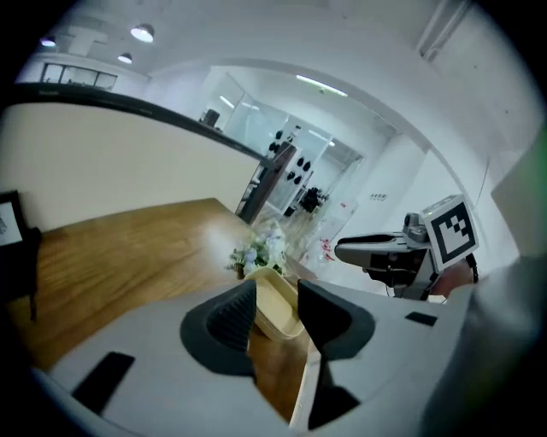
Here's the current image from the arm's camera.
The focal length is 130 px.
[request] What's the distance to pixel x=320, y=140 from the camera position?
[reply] It's 2.75 meters away.
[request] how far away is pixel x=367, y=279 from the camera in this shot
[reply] I'd estimate 1.19 meters.
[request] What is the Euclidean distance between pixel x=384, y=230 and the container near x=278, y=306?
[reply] approx 1.29 meters
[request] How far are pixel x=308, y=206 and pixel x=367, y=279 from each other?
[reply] It's about 4.44 meters.
